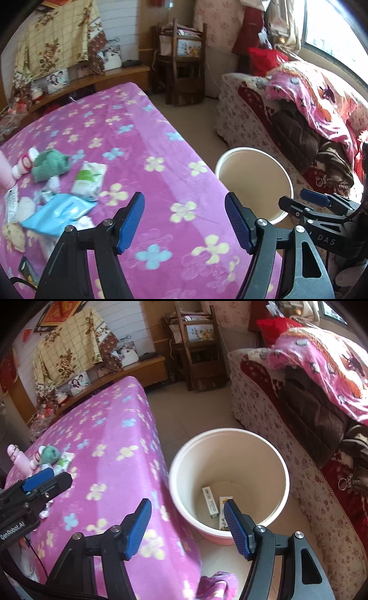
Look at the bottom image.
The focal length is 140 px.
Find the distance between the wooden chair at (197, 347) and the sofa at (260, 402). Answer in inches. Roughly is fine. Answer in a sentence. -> The distance separating the wooden chair at (197, 347) and the sofa at (260, 402) is roughly 36 inches.
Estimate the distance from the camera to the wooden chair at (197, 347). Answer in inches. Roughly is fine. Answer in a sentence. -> As far as I can tell, the wooden chair at (197, 347) is 38 inches from the camera.
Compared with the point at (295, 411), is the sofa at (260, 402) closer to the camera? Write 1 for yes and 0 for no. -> 0
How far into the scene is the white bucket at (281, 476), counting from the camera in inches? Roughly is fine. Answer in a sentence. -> As far as I can tell, the white bucket at (281, 476) is 10 inches from the camera.
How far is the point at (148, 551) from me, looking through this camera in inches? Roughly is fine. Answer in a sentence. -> The distance from the camera to the point at (148, 551) is 5 inches.
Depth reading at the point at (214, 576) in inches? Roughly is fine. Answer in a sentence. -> The point at (214, 576) has a depth from the camera of 12 inches.
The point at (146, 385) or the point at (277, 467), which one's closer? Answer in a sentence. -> Looking at the point at (277, 467) and the point at (146, 385), what sits nearer the lens is the point at (277, 467).
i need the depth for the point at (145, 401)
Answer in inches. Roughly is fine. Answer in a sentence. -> The point at (145, 401) is at a depth of 22 inches.
